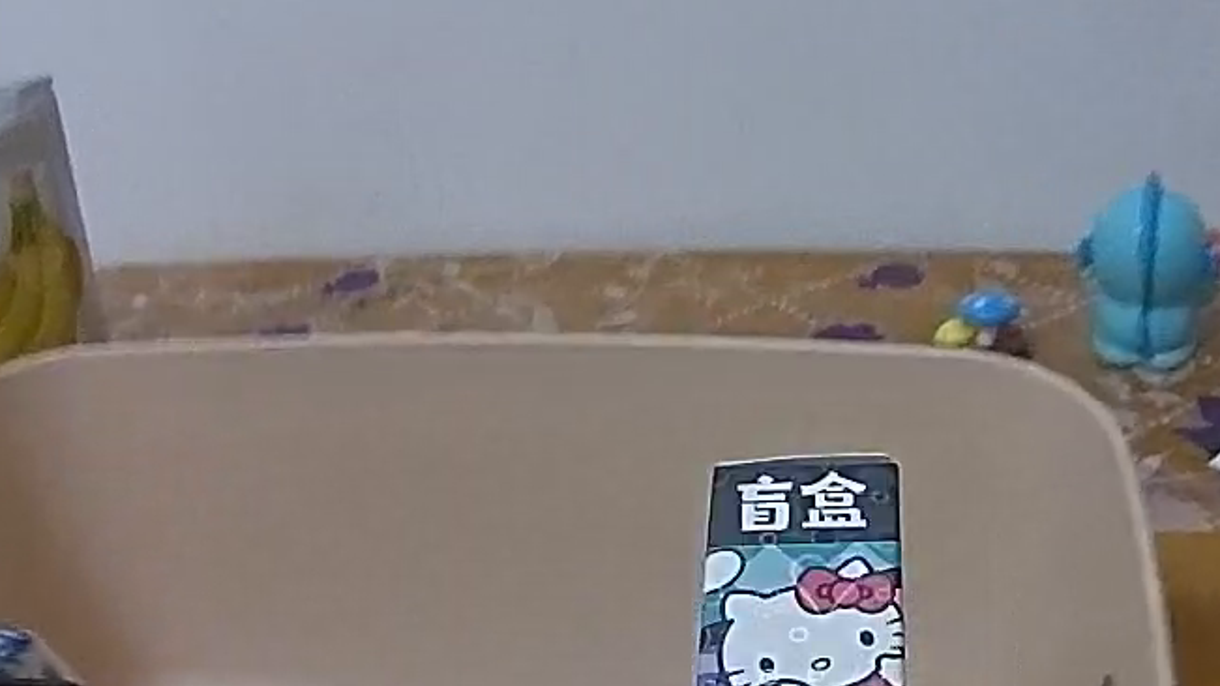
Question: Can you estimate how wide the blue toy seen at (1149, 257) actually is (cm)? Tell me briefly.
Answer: Around 5.1 cm, I'd say.

